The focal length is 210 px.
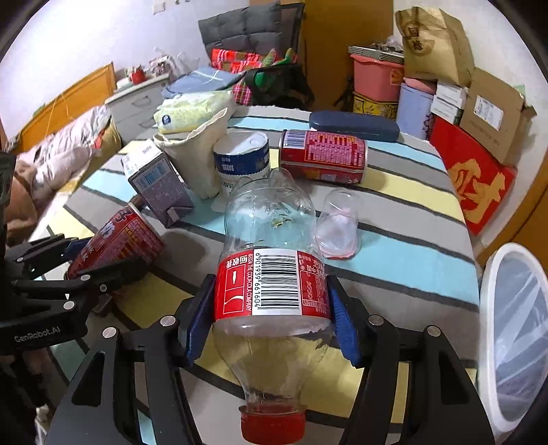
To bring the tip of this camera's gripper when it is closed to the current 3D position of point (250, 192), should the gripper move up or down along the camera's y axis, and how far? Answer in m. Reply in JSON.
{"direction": "up", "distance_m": 0.056}

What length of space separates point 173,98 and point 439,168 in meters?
0.466

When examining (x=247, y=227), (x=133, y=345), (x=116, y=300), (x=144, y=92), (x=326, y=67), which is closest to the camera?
(x=133, y=345)

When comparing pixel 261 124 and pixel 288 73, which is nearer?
pixel 261 124

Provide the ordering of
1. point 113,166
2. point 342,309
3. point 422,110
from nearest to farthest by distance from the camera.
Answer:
point 342,309
point 113,166
point 422,110

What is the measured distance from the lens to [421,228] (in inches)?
6.41

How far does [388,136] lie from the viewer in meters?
0.262

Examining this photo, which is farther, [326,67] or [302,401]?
[326,67]

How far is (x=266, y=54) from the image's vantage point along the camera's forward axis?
59.0 centimetres

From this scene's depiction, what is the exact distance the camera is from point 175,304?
0.135 meters

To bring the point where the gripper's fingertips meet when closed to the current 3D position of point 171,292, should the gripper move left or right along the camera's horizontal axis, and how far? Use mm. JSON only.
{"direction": "left", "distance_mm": 75}

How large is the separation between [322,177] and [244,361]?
0.563ft

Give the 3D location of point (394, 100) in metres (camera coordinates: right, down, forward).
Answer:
(0.563, -0.572, 0.697)

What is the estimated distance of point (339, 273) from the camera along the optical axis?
14.4 centimetres

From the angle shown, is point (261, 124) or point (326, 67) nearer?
point (261, 124)

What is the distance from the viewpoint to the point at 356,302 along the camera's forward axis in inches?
3.32

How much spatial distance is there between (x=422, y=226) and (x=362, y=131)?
6.80 inches

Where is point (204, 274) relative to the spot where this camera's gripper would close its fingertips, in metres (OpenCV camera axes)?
(-0.050, -0.001, 0.023)

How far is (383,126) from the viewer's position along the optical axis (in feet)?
0.854

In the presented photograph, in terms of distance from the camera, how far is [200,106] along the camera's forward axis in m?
0.291

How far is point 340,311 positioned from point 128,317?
15.2cm

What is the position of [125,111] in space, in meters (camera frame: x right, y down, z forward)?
(-0.781, -0.627, 0.818)

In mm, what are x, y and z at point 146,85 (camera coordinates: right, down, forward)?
(-639, -741, 772)

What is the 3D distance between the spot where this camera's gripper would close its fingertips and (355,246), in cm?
7.4

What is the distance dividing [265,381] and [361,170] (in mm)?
180

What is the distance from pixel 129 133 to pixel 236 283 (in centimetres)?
126.9

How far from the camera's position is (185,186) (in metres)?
0.208
